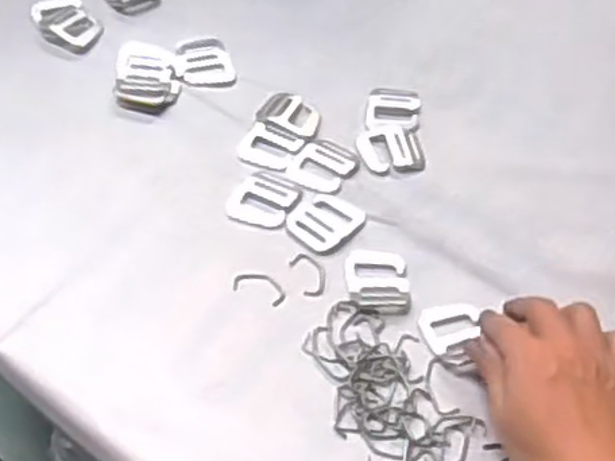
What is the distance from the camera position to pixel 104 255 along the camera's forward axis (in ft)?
1.87

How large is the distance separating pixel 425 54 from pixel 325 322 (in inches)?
10.70

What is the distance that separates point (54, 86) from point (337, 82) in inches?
8.59

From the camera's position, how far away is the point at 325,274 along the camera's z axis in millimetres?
558

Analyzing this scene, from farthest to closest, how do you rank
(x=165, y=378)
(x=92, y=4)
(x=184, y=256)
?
(x=92, y=4)
(x=184, y=256)
(x=165, y=378)

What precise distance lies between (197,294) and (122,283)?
0.166 ft

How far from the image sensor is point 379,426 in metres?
0.49

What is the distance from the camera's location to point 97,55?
26.69 inches

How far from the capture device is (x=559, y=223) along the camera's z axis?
594mm

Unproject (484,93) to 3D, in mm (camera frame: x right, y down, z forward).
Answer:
(141, -109, 670)

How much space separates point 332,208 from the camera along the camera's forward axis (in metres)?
0.59

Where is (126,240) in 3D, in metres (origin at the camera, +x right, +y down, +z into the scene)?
(-0.122, 0.007, 0.577)

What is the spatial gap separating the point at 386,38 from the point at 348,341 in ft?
0.96

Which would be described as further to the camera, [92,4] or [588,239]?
[92,4]

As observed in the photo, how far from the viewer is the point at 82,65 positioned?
0.67 meters

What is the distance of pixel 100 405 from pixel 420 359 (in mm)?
193

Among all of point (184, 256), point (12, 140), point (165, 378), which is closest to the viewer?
point (165, 378)

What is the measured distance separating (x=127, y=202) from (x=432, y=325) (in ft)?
0.75

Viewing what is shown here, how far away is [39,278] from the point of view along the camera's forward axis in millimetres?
555

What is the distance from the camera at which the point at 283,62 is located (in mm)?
683

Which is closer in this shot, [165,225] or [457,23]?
[165,225]

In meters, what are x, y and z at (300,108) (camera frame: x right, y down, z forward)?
(-0.006, -0.093, 0.647)

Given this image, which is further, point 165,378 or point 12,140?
point 12,140
